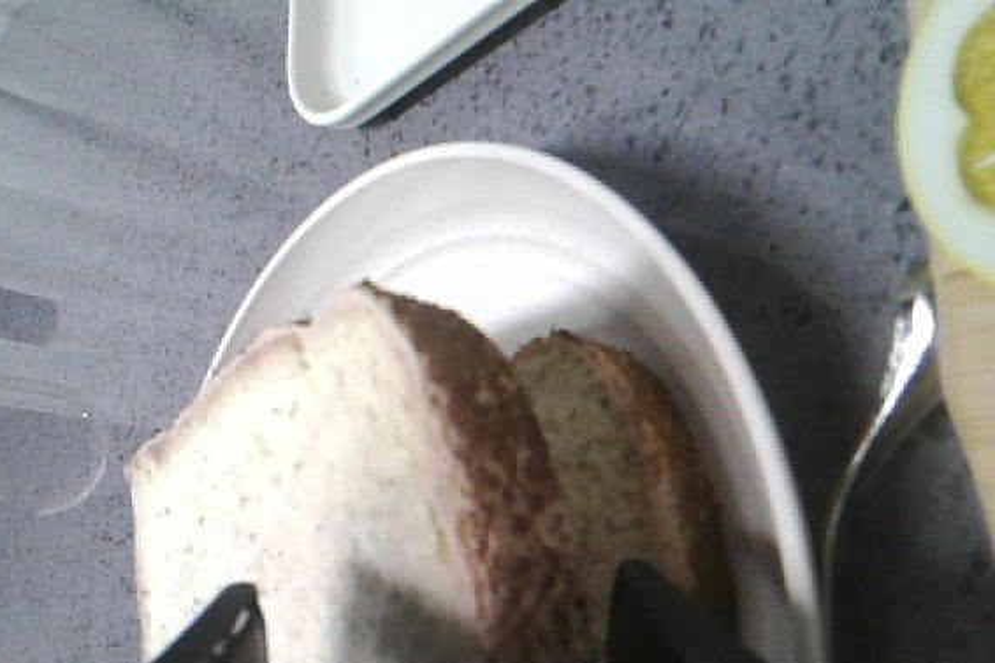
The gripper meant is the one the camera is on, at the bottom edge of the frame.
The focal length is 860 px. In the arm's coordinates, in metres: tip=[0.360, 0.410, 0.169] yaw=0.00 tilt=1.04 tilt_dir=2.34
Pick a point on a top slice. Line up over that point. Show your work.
Top slice: pixel (329, 530)
Where the gripper would land: (448, 639)
Error right in the picture ≈ -0.017 m
Error up in the picture ≈ 0.016 m
Picture right, in the arm's axes = (cos(yaw), sin(yaw)) = (cos(0.00), sin(0.00)) = (1.000, 0.000)
Picture up, in the arm's axes = (-sin(yaw), cos(yaw)) = (0.000, 1.000)
Move = error right × picture right + error up × picture up = -0.017 × (1.000, 0.000) + 0.016 × (0.000, 1.000) = (-0.017, 0.016) m
Goal = tip + move = (0.360, 0.410) + (-0.017, 0.016) = (0.343, 0.426) m
Distance to move = √((-0.017)² + 0.016²) = 0.023 m
Lined up to begin with (within 0.02 m)? 0.023 ≥ 0.02, so no
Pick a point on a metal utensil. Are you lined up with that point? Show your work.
Metal utensil: pixel (890, 389)
Where the gripper would land: (448, 639)
Error right in the picture ≈ 0.045 m
Error up in the picture ≈ 0.031 m
Picture right, in the arm's axes = (cos(yaw), sin(yaw)) = (cos(0.00), sin(0.00)) = (1.000, 0.000)
Picture up, in the arm's axes = (-sin(yaw), cos(yaw)) = (0.000, 1.000)
Move = error right × picture right + error up × picture up = 0.045 × (1.000, 0.000) + 0.031 × (0.000, 1.000) = (0.045, 0.031) m
Goal = tip + move = (0.360, 0.410) + (0.045, 0.031) = (0.405, 0.441) m
Distance to move = √(0.045² + 0.031²) = 0.055 m
Lined up (within 0.02 m)? 0.055 ≥ 0.02, so no
